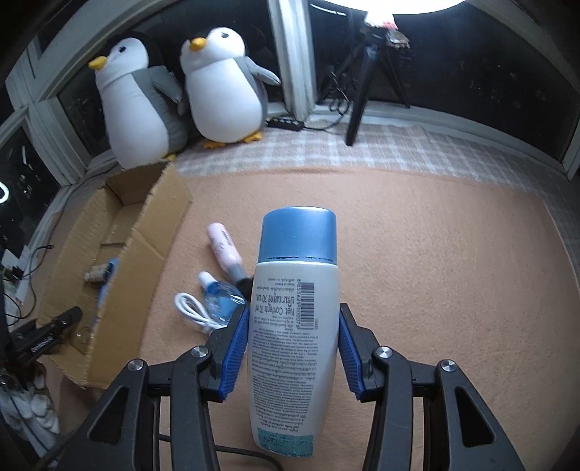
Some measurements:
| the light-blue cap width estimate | 0.027 metres |
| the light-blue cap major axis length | 0.038 metres |
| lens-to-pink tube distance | 0.202 metres |
